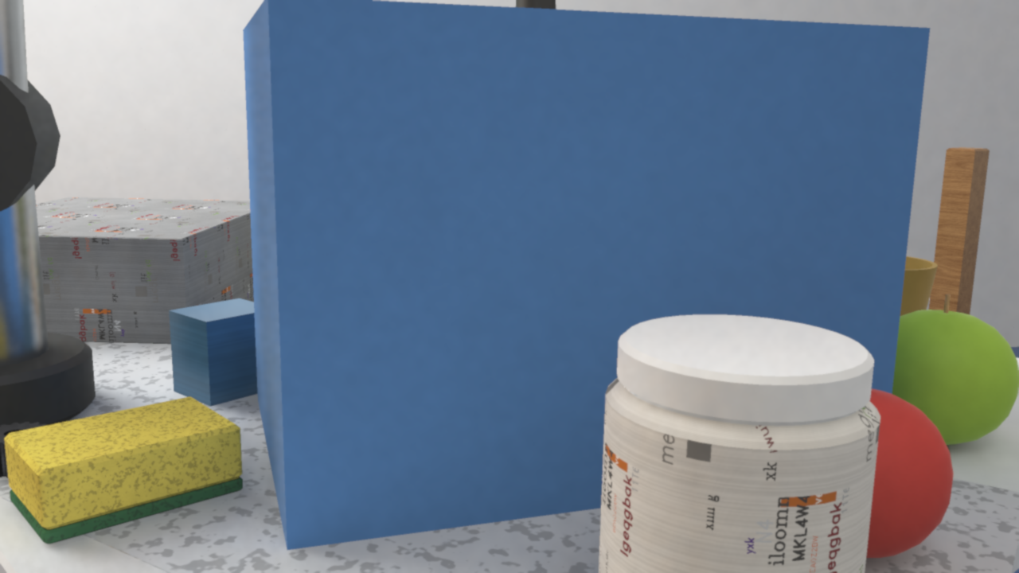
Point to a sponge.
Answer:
(121, 466)

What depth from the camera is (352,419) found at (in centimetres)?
37.8

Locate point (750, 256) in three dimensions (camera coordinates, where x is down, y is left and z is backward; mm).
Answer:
(-14, -111, -423)

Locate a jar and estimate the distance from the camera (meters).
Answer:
(737, 449), 0.261 meters

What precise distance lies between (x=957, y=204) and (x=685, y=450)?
1.83 meters

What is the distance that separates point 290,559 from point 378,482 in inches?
1.81

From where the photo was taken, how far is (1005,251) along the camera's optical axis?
3.25 metres

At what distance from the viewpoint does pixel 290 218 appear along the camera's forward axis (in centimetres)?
35.4

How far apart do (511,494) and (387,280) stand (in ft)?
0.37

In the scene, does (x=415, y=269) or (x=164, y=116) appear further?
(x=164, y=116)

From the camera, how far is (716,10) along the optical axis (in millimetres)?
2895

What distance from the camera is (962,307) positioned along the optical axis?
1919mm

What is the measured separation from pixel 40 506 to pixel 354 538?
12.8 cm

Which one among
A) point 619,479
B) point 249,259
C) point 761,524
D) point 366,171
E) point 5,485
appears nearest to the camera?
point 761,524

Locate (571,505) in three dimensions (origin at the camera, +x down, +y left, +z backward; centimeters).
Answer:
(10.0, -2.8, -41.9)

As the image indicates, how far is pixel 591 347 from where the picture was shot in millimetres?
406

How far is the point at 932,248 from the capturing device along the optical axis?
3198mm

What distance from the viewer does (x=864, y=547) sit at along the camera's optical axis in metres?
0.28

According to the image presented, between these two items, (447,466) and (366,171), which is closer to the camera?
(366,171)
